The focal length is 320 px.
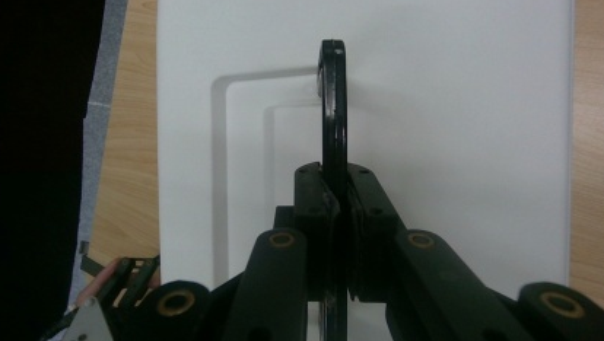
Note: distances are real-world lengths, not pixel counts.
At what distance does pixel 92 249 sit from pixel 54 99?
879 mm

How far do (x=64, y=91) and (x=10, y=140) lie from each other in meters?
0.22

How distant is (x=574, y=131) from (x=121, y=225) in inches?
19.25

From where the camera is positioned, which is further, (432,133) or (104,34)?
(104,34)

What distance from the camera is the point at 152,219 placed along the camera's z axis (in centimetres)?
39.6

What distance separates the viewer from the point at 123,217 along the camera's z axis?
41.5 cm

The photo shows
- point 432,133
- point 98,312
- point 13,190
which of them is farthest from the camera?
point 13,190

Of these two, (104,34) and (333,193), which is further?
(104,34)

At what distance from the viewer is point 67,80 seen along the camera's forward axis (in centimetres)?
107.4

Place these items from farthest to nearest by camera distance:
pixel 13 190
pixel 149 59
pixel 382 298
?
1. pixel 13 190
2. pixel 149 59
3. pixel 382 298

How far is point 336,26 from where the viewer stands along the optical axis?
15.9 cm

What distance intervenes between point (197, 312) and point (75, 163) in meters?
1.34

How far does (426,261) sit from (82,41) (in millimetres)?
1376

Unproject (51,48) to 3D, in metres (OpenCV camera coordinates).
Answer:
(-0.803, -0.391, 1.016)

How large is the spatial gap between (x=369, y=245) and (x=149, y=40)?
1.380 feet

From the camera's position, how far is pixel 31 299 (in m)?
1.08

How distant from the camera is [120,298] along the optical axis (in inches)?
11.57

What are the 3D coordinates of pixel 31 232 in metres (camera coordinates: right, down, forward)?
(-0.891, 0.204, 1.042)

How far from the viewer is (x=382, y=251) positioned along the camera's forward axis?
7.6cm

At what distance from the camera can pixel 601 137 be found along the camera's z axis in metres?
0.23

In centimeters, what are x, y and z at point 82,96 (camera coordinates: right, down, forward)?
(-78.0, -26.2, 112.3)

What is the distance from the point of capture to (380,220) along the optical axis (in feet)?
0.24

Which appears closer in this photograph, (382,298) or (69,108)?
(382,298)
